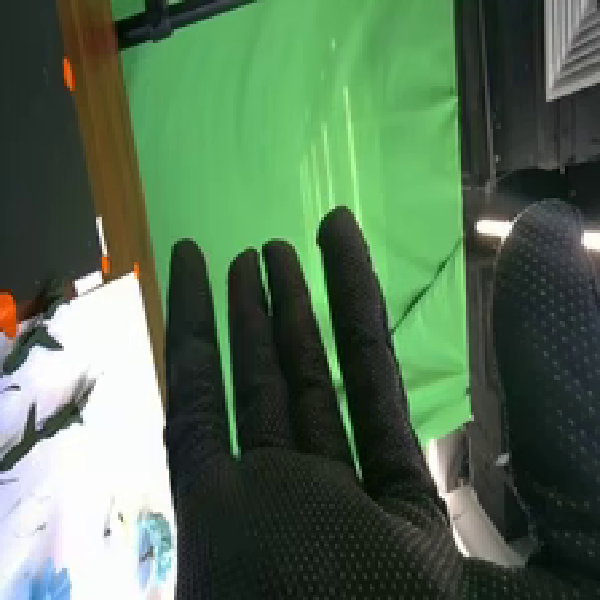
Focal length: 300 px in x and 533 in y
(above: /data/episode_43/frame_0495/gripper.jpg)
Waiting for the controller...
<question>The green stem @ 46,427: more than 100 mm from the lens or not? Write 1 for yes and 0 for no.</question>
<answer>1</answer>
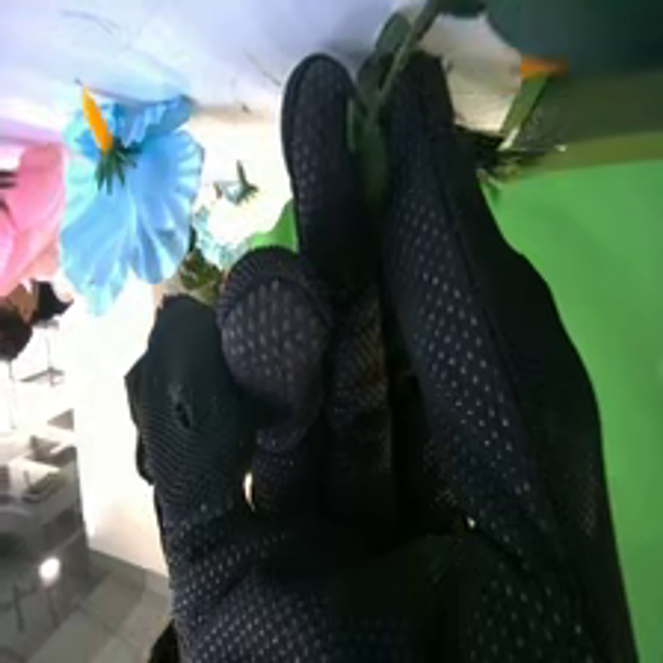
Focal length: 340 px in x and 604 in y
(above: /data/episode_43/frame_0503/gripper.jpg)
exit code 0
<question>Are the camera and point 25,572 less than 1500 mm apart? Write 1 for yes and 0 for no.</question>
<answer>0</answer>
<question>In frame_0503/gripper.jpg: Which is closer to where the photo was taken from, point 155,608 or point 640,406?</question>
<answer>Point 640,406</answer>
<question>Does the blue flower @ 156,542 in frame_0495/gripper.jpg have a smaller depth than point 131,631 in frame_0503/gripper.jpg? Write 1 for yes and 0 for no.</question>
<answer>1</answer>
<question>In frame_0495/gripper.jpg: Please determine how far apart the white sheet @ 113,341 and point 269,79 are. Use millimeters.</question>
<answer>Approx. 1004 mm</answer>
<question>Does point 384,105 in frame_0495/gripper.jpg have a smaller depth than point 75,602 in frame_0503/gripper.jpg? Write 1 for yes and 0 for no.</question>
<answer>1</answer>
